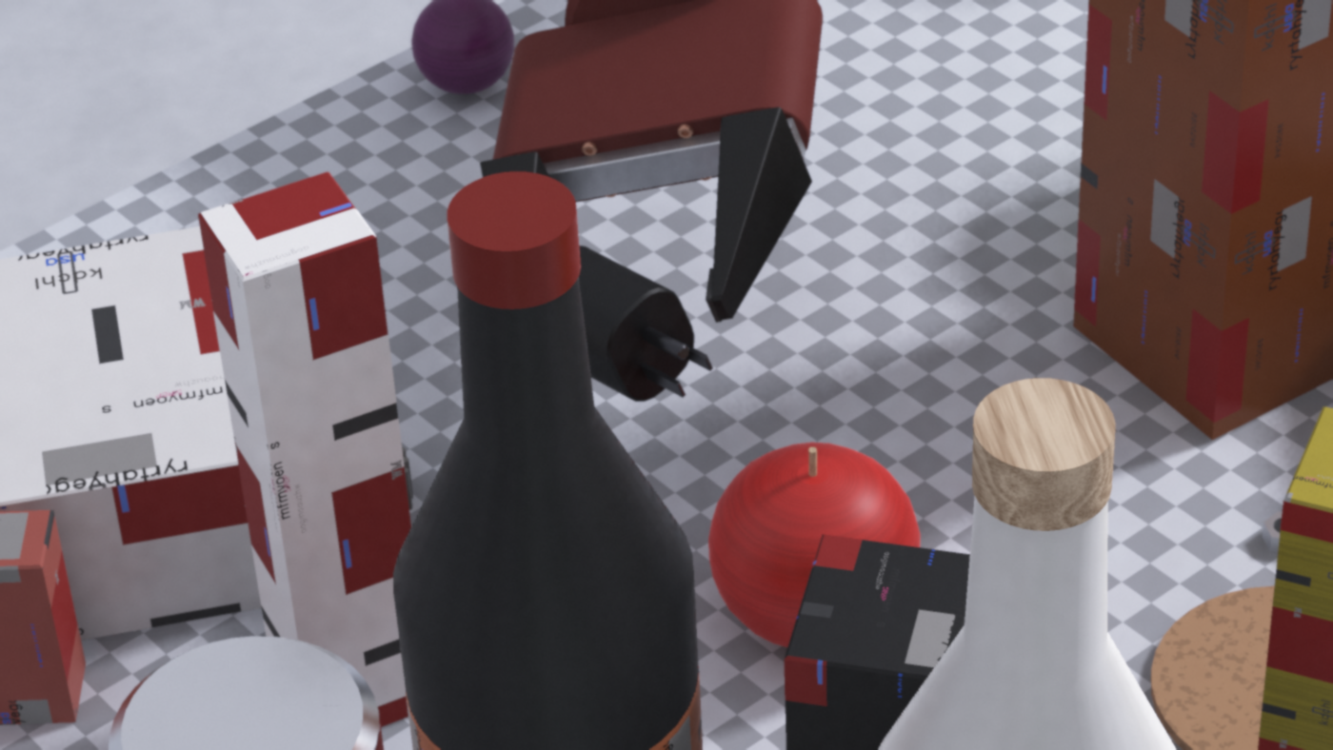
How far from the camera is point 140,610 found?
1118 mm

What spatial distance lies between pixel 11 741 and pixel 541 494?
1.079 ft

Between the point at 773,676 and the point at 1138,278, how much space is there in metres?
0.196

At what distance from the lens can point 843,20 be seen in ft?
4.507

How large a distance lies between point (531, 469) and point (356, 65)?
178.9cm

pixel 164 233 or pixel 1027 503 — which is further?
pixel 164 233

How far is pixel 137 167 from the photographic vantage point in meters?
2.495

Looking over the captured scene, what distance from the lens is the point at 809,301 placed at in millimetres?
1240

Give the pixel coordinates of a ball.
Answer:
(463, 44)

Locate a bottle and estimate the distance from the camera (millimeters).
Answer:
(540,521), 827 millimeters

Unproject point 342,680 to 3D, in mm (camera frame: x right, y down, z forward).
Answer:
(-89, 84, 948)

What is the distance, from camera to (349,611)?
3.441 ft

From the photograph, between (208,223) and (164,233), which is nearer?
(208,223)

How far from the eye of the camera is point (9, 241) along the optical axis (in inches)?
95.83

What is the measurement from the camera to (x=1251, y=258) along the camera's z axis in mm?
1129

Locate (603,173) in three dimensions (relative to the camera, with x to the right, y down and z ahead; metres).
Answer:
(-0.021, -0.067, 1.150)

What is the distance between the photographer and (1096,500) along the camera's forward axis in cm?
72.9

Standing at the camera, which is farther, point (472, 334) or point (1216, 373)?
point (1216, 373)

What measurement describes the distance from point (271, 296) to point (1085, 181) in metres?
0.334
